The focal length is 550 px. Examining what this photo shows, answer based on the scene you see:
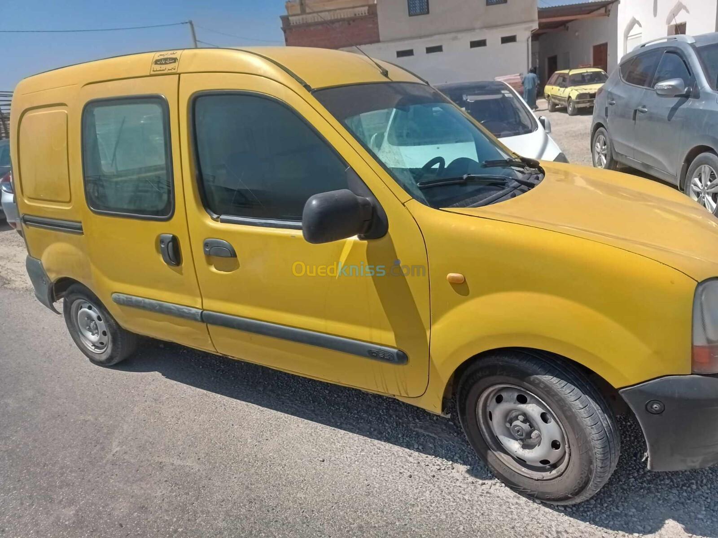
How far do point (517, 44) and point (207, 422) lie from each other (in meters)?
28.6

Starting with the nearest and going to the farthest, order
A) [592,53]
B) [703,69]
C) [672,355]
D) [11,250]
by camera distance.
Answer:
[672,355] < [703,69] < [11,250] < [592,53]

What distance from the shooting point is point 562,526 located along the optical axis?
7.68 feet

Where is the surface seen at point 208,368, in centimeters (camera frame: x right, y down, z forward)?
(-112, 74, 411)

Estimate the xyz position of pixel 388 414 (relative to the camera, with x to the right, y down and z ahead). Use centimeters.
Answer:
(18, 86, 326)

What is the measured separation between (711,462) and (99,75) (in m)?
3.66

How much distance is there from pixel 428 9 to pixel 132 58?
2768 centimetres

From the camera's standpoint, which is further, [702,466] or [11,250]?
[11,250]

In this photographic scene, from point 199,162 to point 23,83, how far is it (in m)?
1.85

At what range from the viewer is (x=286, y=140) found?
266 centimetres

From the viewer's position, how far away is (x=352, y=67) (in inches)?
117

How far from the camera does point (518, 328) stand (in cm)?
216

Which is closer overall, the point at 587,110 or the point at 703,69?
the point at 703,69

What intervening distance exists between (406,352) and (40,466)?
2.24 m

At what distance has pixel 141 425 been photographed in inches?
136

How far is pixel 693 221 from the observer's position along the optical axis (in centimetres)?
245

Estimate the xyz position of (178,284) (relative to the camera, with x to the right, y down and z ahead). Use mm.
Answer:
(-1041, 87, 3184)

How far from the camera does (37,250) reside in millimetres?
4082

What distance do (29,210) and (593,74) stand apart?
1949 centimetres

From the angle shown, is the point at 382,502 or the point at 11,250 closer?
the point at 382,502

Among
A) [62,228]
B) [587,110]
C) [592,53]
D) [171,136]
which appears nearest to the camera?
[171,136]

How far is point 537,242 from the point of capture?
6.91ft

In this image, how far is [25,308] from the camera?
591 cm
